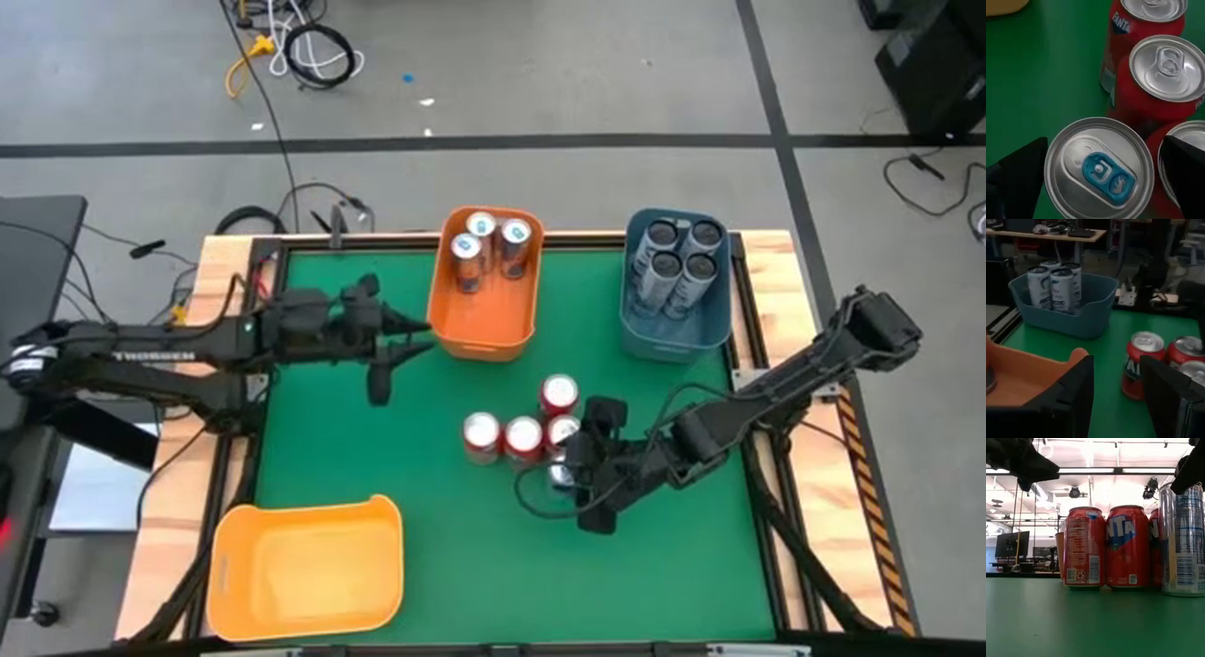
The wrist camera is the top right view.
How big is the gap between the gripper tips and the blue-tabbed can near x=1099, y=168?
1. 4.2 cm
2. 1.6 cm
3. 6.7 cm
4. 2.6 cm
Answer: 4
